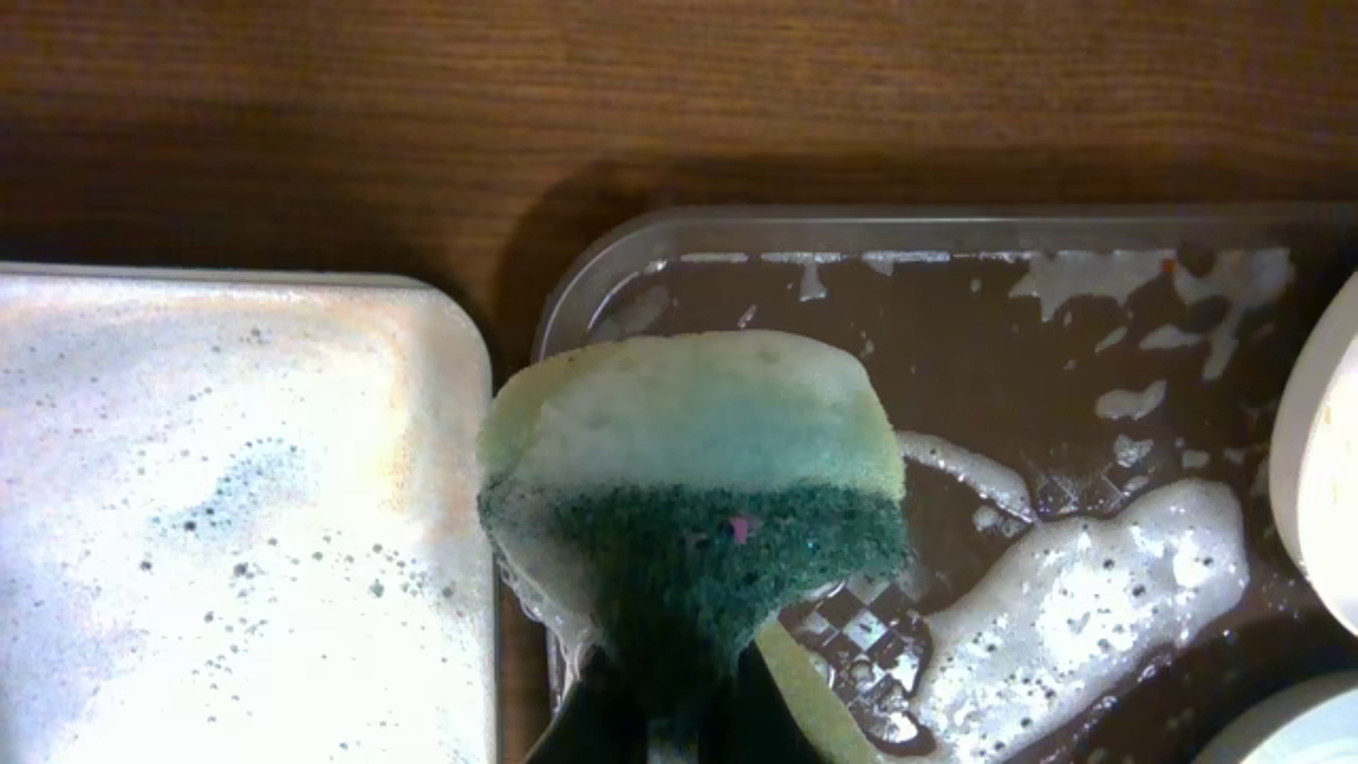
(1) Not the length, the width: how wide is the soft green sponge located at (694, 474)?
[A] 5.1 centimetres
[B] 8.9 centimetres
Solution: [A]
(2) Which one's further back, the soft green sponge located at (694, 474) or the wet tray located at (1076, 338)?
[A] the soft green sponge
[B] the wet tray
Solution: [B]
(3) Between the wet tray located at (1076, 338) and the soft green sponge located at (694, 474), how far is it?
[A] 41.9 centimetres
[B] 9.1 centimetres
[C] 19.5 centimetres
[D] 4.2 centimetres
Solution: [C]
